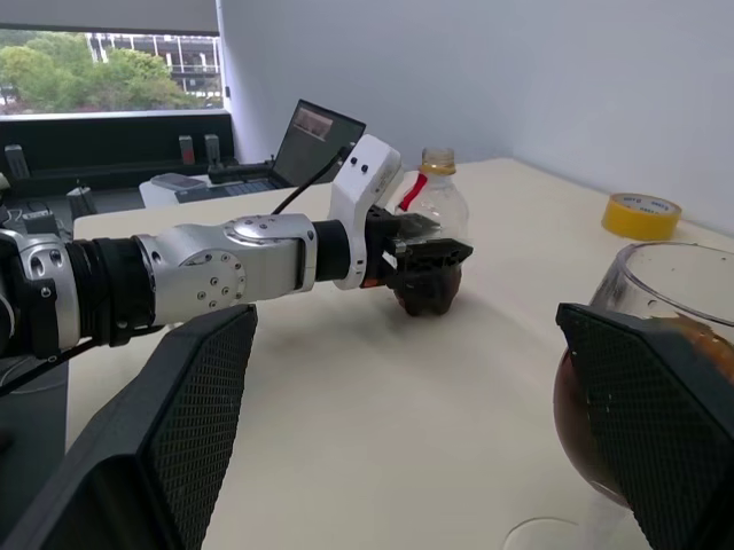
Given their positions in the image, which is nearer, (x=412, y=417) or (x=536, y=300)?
(x=412, y=417)

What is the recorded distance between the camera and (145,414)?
6.1cm

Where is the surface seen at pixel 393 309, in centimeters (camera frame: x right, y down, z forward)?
(3.0, 3.2, 43.8)

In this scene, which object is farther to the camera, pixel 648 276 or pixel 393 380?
pixel 393 380

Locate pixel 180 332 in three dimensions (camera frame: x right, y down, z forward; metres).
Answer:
(-0.032, 0.010, 0.079)

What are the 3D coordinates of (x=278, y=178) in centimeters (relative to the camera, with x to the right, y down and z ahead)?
(-20.5, -24.0, 109.4)

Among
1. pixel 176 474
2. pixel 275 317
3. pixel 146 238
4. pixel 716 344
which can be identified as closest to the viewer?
pixel 176 474

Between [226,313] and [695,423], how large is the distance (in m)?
0.081

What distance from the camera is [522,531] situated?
25.2 cm

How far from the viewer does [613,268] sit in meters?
0.176

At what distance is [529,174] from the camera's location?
2.756 feet

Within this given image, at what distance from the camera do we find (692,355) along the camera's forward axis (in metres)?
0.071

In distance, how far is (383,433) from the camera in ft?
1.012

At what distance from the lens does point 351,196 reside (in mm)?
346

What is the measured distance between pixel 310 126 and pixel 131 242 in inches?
32.49

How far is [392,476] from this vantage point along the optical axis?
0.281m

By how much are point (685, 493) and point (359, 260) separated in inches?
11.86

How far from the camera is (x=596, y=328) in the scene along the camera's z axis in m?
0.089

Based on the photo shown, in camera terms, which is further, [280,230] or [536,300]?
[536,300]

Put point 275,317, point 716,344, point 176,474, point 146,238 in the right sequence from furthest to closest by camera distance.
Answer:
1. point 275,317
2. point 146,238
3. point 716,344
4. point 176,474

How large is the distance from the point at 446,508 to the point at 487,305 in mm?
228

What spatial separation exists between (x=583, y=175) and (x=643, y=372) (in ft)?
2.705

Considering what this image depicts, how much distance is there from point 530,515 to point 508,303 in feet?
0.754
